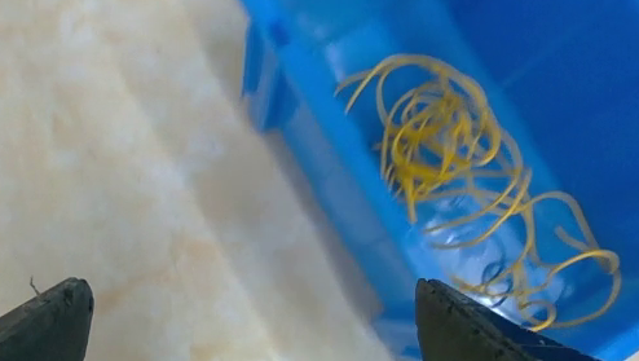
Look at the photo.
### At what distance from the camera does pixel (x=259, y=117) appear (cm)?
I'd say 30.7 centimetres.

### Let me know the depth of pixel (x=92, y=122). Report lengths in cm.
I'd estimate 31.2 centimetres.

### For this image, determine the depth of pixel (x=401, y=242). Report lengths in cm.
21.0 centimetres.

